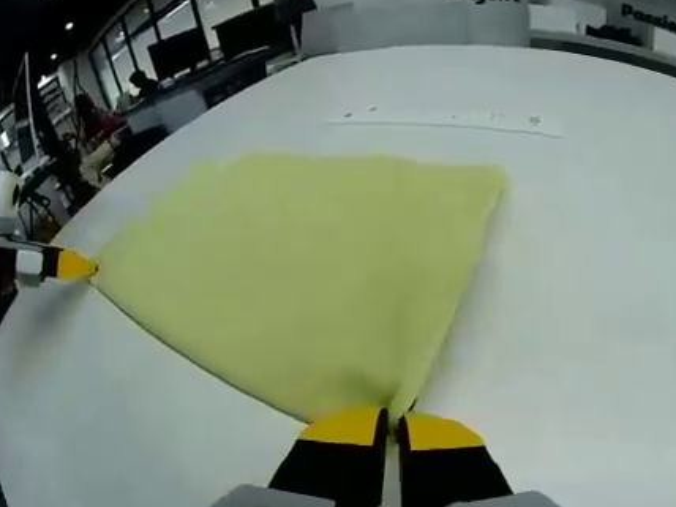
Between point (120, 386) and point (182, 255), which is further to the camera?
point (182, 255)

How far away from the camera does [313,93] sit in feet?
1.818

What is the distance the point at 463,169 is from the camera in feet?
0.792

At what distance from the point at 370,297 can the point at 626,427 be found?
13.9 cm

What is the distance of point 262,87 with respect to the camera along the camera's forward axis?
75.1cm

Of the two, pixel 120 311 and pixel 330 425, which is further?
pixel 120 311

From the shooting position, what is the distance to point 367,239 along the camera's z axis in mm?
199

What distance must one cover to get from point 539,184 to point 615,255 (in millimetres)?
88

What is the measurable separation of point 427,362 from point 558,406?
0.062 metres

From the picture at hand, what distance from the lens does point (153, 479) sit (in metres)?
0.125

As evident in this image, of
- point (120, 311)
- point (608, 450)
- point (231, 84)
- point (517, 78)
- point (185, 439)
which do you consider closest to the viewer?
point (608, 450)

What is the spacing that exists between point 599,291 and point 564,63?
0.636 meters

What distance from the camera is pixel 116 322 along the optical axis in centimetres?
22.4

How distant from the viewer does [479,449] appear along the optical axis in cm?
7.5

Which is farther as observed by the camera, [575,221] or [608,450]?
[575,221]

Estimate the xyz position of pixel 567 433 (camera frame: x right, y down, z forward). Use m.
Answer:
(0.090, 0.074, 0.096)

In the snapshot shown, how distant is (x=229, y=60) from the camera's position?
1.993 meters

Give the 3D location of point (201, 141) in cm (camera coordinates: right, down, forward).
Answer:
(-24.0, -19.1, 51.9)

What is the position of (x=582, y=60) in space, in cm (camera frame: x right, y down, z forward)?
(53.7, -45.5, 51.5)

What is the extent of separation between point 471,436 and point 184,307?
188mm

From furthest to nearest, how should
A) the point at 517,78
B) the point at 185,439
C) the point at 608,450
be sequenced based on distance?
1. the point at 517,78
2. the point at 185,439
3. the point at 608,450

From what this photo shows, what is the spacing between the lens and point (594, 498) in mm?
72

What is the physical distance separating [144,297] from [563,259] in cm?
29.2
